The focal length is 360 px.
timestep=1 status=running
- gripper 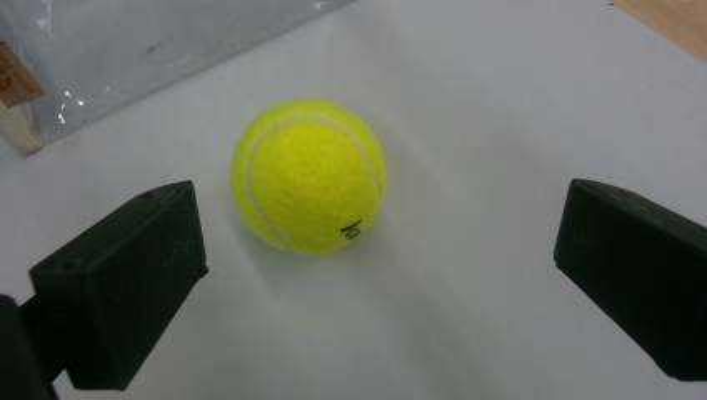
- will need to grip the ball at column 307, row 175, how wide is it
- 0.063 metres
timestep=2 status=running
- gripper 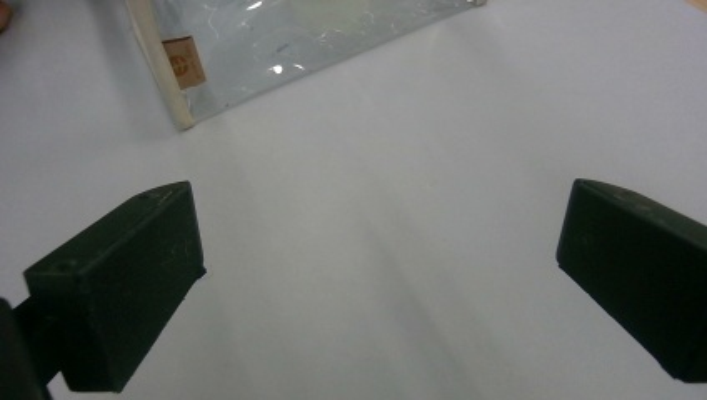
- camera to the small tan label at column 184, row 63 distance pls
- 0.217 metres
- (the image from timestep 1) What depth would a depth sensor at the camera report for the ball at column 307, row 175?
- 0.131 metres
